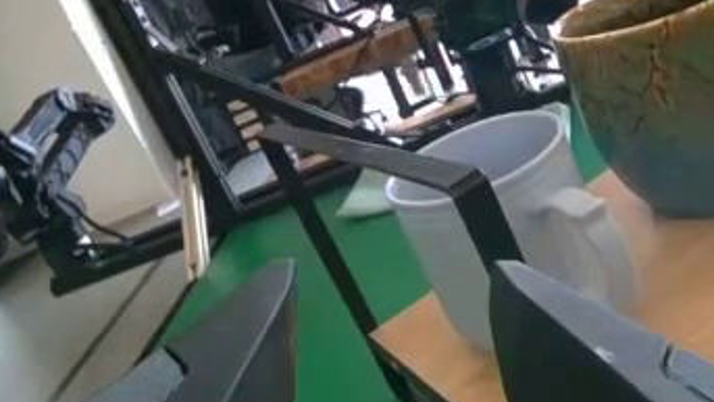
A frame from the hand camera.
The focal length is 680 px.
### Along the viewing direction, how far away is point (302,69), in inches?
70.5 inches

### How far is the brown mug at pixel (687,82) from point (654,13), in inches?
3.2 inches

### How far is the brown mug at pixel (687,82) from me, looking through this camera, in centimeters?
30.2 centimeters

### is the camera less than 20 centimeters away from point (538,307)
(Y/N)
Y

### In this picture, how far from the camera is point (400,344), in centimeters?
36.5 centimeters

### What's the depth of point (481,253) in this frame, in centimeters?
21.0 centimeters

